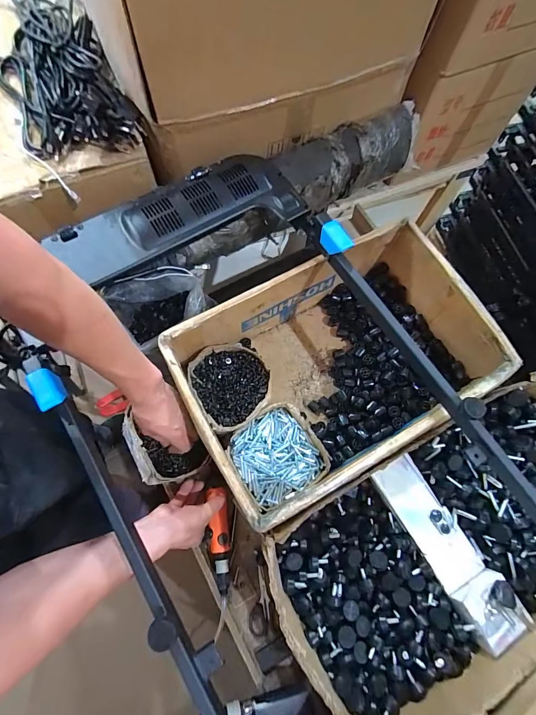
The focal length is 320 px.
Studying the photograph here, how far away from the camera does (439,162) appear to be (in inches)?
34.79

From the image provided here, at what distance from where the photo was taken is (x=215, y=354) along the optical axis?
25.02 inches

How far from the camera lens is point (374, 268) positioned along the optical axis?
0.73m

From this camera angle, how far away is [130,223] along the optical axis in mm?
528

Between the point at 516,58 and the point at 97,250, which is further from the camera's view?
the point at 516,58

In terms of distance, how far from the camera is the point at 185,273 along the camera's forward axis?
592 mm

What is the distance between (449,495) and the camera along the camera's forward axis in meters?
0.55

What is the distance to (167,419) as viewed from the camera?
51.2 centimetres

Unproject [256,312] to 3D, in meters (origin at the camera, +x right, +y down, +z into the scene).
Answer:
(-0.022, -0.081, 0.619)

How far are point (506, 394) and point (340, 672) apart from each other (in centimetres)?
52.7

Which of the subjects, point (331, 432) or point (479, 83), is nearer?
point (331, 432)

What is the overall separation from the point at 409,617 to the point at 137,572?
431mm

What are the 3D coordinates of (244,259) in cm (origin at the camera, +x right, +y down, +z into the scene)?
(-7.2, -29.3, 101.6)

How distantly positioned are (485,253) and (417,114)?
36.94 inches

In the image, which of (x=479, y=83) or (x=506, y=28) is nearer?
(x=506, y=28)

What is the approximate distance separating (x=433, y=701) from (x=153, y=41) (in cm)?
100.3

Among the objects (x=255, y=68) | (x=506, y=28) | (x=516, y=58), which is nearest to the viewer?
(x=255, y=68)

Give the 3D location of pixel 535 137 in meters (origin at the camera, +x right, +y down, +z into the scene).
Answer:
(0.875, -0.711, 1.091)

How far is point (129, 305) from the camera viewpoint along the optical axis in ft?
2.20

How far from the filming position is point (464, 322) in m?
0.59

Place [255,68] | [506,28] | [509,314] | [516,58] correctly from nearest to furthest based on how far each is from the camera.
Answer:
[255,68] → [506,28] → [516,58] → [509,314]

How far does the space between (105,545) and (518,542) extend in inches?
26.11

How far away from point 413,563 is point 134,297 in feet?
2.21
